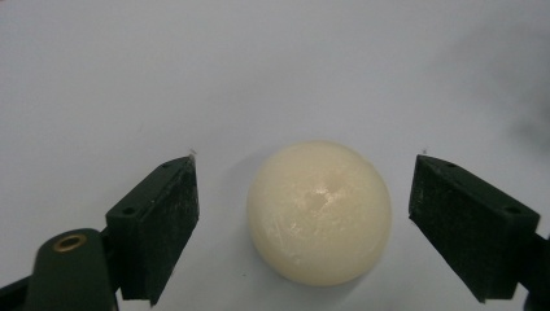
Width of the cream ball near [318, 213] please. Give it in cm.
6.2 cm, roughly.

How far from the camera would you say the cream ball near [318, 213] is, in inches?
Roughly 4.6 in.

